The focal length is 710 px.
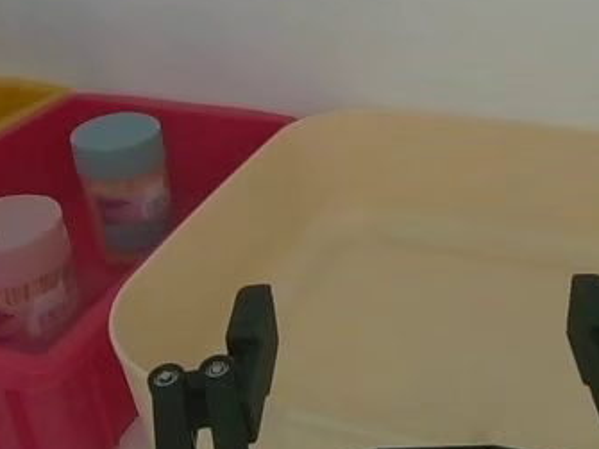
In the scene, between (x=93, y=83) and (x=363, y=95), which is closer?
(x=363, y=95)

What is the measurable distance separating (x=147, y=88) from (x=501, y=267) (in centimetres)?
27.2

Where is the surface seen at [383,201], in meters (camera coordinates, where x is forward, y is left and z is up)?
(0.455, -0.055, 0.015)

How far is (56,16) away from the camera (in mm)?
502

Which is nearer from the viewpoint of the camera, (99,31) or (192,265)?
(192,265)

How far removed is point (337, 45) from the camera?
435 millimetres

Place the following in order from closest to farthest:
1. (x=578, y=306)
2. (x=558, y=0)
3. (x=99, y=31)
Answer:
1. (x=578, y=306)
2. (x=558, y=0)
3. (x=99, y=31)

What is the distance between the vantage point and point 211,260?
349mm

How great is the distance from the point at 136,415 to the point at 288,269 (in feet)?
0.399

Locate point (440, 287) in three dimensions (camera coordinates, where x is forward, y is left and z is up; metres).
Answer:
(0.403, -0.081, -0.036)

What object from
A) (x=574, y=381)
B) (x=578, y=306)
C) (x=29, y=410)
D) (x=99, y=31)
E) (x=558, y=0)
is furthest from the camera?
(x=99, y=31)

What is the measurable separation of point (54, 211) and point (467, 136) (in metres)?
0.232

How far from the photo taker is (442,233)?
0.441 meters

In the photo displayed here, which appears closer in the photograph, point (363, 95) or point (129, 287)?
point (129, 287)

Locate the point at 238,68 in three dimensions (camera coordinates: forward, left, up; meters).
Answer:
(0.469, 0.040, 0.104)

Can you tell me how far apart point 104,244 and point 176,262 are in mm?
126

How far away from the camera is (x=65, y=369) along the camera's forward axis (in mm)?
275

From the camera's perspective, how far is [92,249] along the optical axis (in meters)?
0.453

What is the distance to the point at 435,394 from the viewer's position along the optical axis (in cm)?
34.0

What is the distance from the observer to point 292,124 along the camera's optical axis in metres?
0.421

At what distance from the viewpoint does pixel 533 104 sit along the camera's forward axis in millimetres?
404

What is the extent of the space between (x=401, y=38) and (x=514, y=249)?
5.79 inches

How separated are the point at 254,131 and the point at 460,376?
20.3cm
